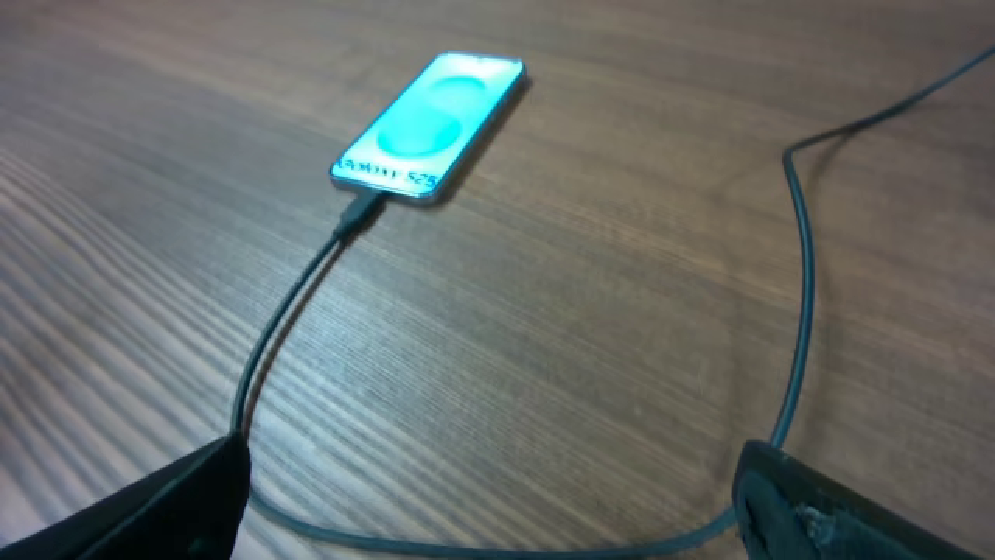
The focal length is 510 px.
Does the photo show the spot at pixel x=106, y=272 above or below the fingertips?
Above.

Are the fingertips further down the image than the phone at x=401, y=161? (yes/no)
Yes.

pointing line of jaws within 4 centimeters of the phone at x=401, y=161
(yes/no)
No.

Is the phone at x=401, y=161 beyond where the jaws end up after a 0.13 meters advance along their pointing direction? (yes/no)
Yes.

